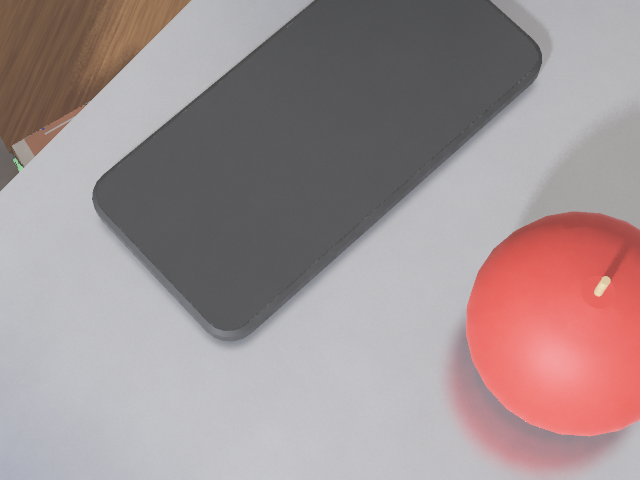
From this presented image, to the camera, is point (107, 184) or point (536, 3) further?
point (536, 3)

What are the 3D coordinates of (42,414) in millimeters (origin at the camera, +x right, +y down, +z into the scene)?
(-86, 54, 420)

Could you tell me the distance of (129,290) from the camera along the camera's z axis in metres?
0.434

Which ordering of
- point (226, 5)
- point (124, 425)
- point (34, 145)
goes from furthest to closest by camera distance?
point (34, 145), point (226, 5), point (124, 425)

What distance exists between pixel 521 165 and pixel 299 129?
7.5 cm

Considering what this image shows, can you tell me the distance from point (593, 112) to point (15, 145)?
2.291 feet

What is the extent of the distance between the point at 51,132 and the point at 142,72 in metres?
0.631

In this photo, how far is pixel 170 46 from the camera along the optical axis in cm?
46.4

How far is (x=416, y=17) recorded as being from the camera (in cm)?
45.8

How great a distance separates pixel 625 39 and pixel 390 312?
129 mm

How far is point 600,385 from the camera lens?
1.214ft

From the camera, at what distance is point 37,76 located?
1173 millimetres

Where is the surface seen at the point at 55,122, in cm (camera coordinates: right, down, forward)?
(-21.1, -9.4, 107.5)

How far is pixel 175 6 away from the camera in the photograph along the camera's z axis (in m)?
1.197

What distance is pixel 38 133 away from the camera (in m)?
1.072

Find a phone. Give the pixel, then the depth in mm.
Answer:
(308,148), 442 mm

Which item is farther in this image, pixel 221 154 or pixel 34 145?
pixel 34 145

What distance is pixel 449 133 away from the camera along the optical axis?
444 mm
